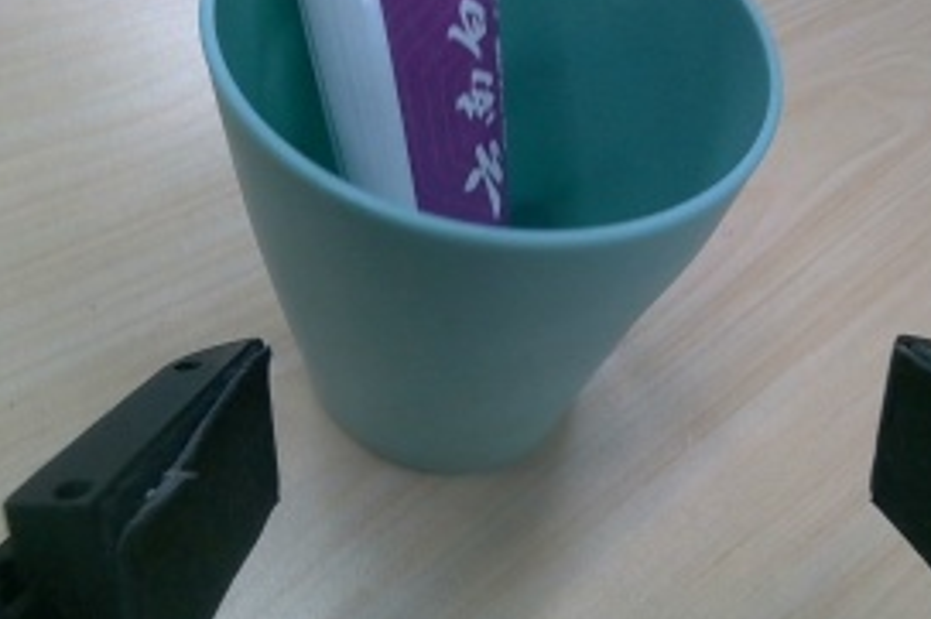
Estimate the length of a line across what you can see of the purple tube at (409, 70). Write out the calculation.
Physical span ≈ 3.3 cm
Edges: (316, 75), (500, 66)
Span in pixels = √((500 − 316)² + (75 − 66)²) = 184 px
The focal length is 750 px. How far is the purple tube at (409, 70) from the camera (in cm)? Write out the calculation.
Distance = focal length × physical span ÷ span in pixels = 750 × 3.3 ÷ 184 = 13.5 cm
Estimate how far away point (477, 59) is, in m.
0.13
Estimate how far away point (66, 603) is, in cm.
6.3
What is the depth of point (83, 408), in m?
0.17
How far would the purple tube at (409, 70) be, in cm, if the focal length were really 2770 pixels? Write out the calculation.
Distance = focal length × physical span ÷ span in pixels = 2770 × 3.3 ÷ 184 = 49.7 cm
